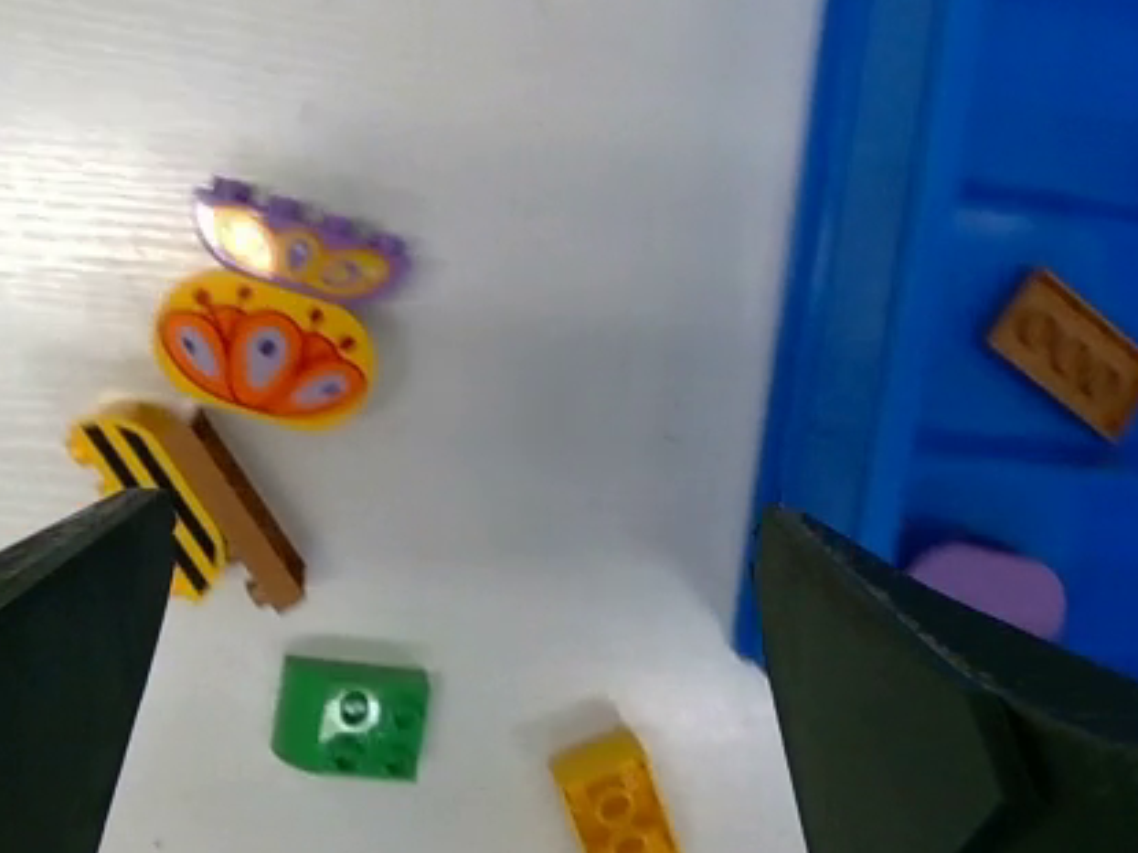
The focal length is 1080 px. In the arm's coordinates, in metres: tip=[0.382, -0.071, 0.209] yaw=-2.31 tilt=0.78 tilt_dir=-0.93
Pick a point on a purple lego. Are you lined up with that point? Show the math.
Purple lego: at (275, 239)
Spot straight below the gripper: (375, 390)
Gap right in the picture: about -0.027 m
Gap up in the picture: about 0.043 m
Picture right, in the arm's axes = (cos(yaw), sin(yaw)) = (cos(-2.31), sin(-2.31)) = (-0.674, -0.739)
Picture up, in the arm's axes = (-sin(yaw), cos(yaw)) = (0.739, -0.674)
Move = gap right * picture right + gap up * picture up = -0.027 * (-0.674, -0.739) + 0.043 * (0.739, -0.674) = (0.050, -0.009) m
Target = tip + move = (0.382, -0.071) + (0.050, -0.009) = (0.432, -0.080) m
Length of the move = sqrt(0.050^2 + (-0.009)^2) = 0.051 m
Lined up (within 0.02 m)? 0.051 >= 0.02, so no
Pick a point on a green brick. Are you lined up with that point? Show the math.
Green brick: at (349, 719)
Spot straight below the gripper: (375, 390)
Gap right in the picture: about -0.007 m
Gap up in the picture: about -0.107 m
Picture right, in the arm's axes = (cos(yaw), sin(yaw)) = (cos(-2.31), sin(-2.31)) = (-0.674, -0.739)
Picture up, in the arm's axes = (-sin(yaw), cos(yaw)) = (0.739, -0.674)
Move = gap right * picture right + gap up * picture up = -0.007 * (-0.674, -0.739) + (-0.107) * (0.739, -0.674) = (-0.074, 0.077) m
Target = tip + move = (0.382, -0.071) + (-0.074, 0.077) = (0.308, 0.006) m
Length of the move = sqrt((-0.074)^2 + 0.077^2) = 0.107 m
Lined up (within 0.02 m)? 0.107 >= 0.02, so no
